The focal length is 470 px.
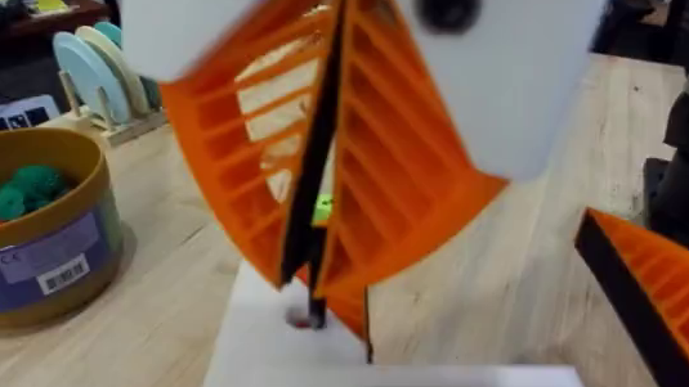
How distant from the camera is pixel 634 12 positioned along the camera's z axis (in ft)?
5.11

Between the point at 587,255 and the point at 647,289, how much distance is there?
46mm

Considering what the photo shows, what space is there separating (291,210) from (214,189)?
0.02 metres

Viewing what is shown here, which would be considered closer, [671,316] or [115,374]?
[671,316]

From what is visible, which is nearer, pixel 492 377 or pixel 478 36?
pixel 478 36

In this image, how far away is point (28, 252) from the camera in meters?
0.31

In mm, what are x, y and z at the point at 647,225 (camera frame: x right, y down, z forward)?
(286, 30, 431)

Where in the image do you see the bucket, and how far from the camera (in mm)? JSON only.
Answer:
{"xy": [34, 241], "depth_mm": 308}

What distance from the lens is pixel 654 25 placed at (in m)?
1.56

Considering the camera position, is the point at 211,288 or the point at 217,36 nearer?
the point at 217,36

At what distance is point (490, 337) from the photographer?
33.9cm

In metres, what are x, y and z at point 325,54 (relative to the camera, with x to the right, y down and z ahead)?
(-0.004, -0.027, 0.092)

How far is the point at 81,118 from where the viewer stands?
60.1 cm

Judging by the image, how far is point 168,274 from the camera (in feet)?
1.30

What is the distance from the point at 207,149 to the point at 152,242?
359mm

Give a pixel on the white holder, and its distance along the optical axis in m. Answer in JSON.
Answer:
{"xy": [265, 347], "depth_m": 0.129}

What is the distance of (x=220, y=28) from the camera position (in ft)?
0.28

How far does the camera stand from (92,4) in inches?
59.65

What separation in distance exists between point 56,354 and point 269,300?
0.888ft
